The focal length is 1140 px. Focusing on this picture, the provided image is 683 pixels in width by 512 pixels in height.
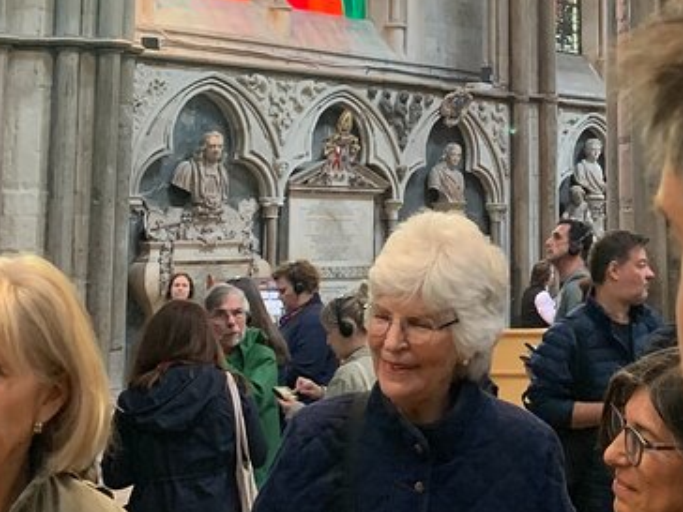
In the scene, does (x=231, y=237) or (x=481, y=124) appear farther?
(x=481, y=124)

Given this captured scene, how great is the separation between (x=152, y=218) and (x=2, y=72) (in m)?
2.02

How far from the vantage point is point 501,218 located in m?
13.6

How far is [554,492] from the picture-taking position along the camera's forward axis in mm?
1902

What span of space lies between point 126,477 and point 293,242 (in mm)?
8574

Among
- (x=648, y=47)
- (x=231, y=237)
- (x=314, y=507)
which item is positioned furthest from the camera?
(x=231, y=237)

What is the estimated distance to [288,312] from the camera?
232 inches

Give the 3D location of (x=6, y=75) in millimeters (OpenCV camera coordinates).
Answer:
(-2718, -1469, 9418)

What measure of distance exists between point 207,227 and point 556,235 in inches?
228

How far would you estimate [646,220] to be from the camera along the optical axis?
4823 mm

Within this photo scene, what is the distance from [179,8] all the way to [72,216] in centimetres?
312

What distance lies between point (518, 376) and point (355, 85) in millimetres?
8284

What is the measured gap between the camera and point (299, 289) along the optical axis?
18.3 feet

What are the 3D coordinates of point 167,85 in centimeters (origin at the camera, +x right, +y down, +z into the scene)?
(-166, -164, 1099)

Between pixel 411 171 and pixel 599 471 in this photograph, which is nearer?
pixel 599 471

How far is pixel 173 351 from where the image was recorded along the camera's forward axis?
3.38 metres

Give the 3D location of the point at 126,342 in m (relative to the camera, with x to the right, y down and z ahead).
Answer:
(-1.93, 0.78, 10.45)

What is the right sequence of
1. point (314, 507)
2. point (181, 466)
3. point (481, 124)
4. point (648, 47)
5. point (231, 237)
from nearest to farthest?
point (648, 47), point (314, 507), point (181, 466), point (231, 237), point (481, 124)

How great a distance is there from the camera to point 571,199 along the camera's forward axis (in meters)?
14.1

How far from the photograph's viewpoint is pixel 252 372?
4.20 metres

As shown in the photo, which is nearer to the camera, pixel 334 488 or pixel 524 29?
pixel 334 488

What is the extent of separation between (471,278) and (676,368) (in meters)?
0.39

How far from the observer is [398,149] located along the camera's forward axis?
12676 mm
